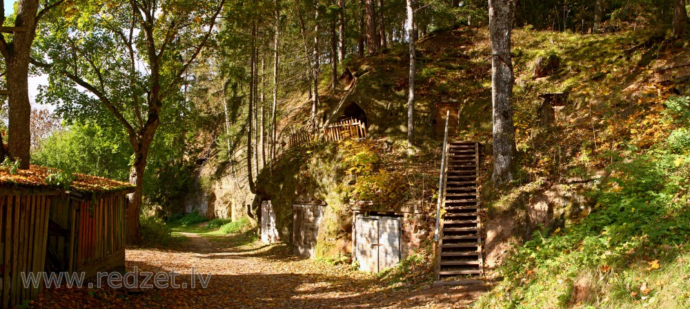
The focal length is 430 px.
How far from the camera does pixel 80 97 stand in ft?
57.1

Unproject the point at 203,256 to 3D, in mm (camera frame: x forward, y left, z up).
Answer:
(18094, 5916, -4246)

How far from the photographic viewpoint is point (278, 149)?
2972 centimetres

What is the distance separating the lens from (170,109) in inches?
832

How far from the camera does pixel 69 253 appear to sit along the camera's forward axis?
29.3 ft

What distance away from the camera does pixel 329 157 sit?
57.7 feet

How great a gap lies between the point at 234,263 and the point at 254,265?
91 centimetres

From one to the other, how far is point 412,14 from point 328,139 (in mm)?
6493

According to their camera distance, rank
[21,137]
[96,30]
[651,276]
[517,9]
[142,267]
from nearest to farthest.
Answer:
[651,276]
[21,137]
[142,267]
[96,30]
[517,9]

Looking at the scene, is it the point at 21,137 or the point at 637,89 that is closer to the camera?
the point at 21,137

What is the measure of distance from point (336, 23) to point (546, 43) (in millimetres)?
11325

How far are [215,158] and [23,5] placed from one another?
94.6ft

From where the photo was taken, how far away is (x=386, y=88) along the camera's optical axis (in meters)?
21.6

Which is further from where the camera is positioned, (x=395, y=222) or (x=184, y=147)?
(x=184, y=147)

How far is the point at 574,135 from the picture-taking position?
42.9 ft

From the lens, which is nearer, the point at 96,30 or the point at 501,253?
the point at 501,253

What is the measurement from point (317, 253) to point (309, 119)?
13.2 m

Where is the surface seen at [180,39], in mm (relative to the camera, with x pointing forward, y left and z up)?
(18984, 7204, 5029)

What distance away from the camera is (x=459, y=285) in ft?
33.1

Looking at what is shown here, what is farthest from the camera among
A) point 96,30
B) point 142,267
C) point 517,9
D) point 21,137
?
point 517,9

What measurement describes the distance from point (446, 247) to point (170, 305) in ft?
22.8

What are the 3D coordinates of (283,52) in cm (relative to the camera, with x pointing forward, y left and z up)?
(2786, 392, 658)

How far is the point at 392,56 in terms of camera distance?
80.0 ft
